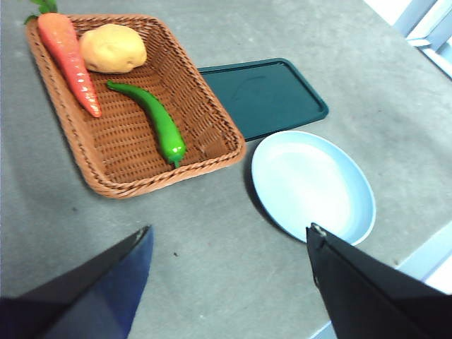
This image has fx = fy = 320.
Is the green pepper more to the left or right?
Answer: Left
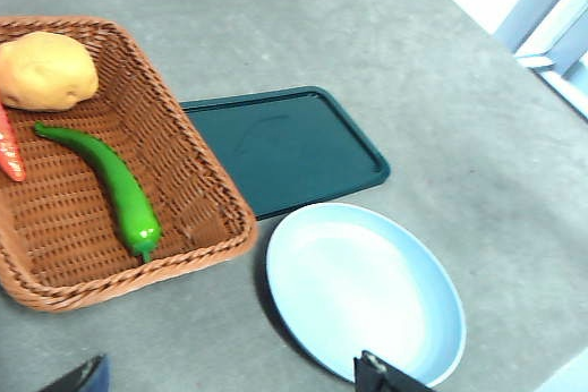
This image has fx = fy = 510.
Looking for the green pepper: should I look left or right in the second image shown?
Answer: Left
